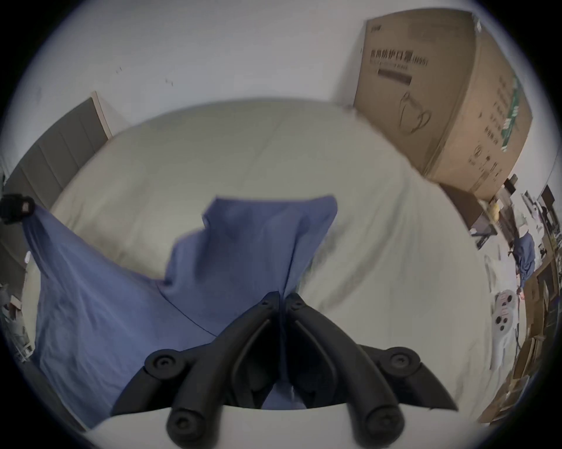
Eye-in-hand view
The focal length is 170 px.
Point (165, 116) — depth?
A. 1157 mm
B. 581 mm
B
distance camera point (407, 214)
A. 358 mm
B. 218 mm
B
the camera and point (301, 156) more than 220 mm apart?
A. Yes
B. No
A
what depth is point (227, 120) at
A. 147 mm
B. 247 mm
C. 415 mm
C
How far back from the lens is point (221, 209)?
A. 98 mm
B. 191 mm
B
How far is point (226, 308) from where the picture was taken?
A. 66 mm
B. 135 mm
B
